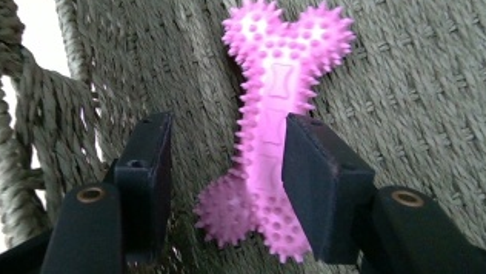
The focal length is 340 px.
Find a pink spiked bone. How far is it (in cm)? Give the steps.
Pixel: (286, 53)
Edges: (247, 233), (289, 23)
Size in pixels = √((289 - 247)² + (233 - 23)²) = 214 px
Real size ≈ 9.1 cm
Distance = focal length · real size / size in pixels = 340 · 9.1 / 214 = 14.5 cm
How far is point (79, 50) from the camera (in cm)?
12.3
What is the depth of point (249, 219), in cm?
13.8
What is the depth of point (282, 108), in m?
0.14
